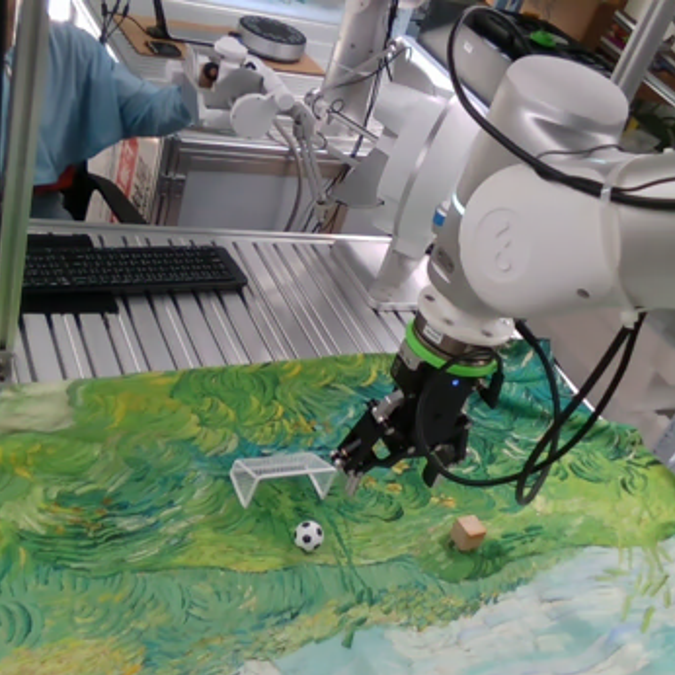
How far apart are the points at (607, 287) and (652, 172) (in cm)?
6.9
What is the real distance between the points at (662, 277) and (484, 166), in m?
0.240
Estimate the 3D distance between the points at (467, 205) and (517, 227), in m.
0.048
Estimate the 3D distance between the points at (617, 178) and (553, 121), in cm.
14.3
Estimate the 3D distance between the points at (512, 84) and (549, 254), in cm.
19.6
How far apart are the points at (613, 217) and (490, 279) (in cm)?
9.4
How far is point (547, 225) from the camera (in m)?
0.526
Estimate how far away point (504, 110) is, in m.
0.671
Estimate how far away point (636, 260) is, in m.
0.489
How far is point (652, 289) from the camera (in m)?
0.494
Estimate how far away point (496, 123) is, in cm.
67.9
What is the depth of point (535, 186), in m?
0.533
